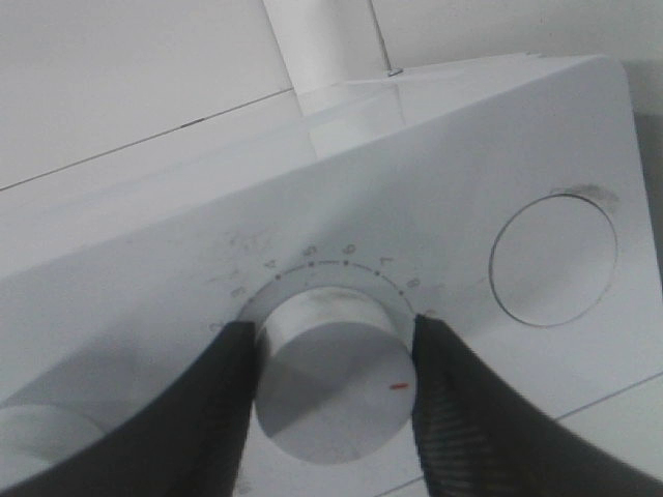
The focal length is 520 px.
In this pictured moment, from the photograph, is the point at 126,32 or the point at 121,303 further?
the point at 126,32

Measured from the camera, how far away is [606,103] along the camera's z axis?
133 millimetres

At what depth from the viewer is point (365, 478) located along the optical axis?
14.4 centimetres

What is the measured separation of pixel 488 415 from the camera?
0.079 metres

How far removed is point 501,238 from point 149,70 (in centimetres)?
73.3

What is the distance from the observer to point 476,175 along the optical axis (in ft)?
0.429

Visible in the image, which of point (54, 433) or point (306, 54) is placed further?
point (306, 54)

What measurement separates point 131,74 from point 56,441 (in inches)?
28.56

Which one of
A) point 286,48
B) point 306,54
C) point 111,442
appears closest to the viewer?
point 111,442

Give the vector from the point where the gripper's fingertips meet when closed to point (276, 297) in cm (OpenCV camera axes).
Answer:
(-1.4, -1.4, 0.4)

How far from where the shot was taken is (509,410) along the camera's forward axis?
8.1cm

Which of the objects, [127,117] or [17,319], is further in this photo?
[127,117]

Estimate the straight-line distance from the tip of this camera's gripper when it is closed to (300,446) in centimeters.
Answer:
1.9

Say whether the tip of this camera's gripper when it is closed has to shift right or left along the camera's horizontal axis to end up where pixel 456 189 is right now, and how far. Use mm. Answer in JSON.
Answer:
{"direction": "right", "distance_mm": 31}

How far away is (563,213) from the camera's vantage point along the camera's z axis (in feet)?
0.450

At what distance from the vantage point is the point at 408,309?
132 millimetres

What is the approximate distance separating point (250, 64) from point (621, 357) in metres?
0.816

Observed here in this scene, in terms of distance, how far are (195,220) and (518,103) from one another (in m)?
0.084

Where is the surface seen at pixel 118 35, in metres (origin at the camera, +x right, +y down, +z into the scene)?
(-0.298, -0.268, 0.728)

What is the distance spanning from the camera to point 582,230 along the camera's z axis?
13.9 cm

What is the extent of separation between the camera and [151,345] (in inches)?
4.93

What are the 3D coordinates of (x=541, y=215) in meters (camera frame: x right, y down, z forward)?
(0.055, -0.003, 0.136)

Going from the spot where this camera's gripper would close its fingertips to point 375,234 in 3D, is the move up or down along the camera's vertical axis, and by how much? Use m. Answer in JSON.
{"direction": "up", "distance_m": 0.030}

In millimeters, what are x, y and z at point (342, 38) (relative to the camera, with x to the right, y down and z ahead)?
(10, -174, 478)

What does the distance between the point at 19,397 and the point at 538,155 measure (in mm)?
140

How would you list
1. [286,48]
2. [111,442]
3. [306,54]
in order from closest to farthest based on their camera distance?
[111,442] < [306,54] < [286,48]

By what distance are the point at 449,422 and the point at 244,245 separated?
0.059m
